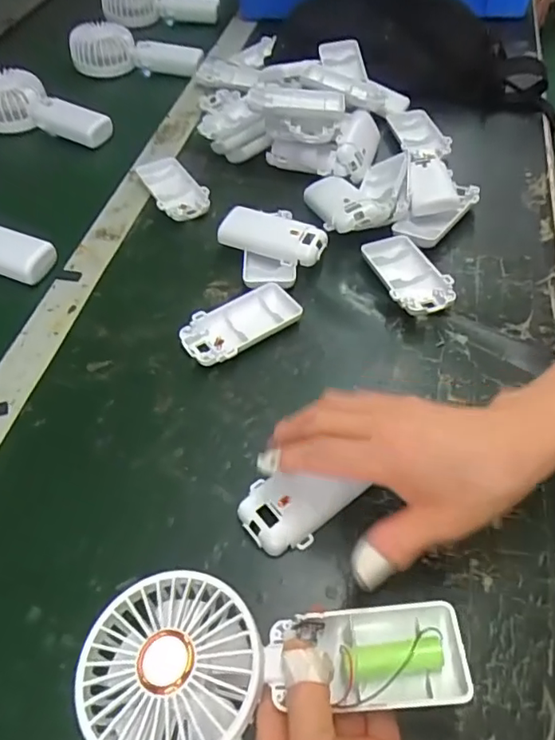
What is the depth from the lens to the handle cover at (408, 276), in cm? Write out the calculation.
Edge pixels: (371, 242), (444, 309)
Physical span across the view ≈ 8.3 cm
Span in the image = sqrt((444 - 371)^2 + (309 - 242)^2) = 99 px
Focal length ≈ 540 px
Distance from the camera = focal length * physical span / span in the image = 540 * 8.3 / 99 = 45.3 cm
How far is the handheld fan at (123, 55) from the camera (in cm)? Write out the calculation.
Edge pixels: (69, 50), (202, 50)
Physical span across the view ≈ 18.6 cm
Span in the image = 202 - 69 = 133 px
Distance from the camera = focal length * physical span / span in the image = 540 * 18.6 / 133 = 75.5 cm
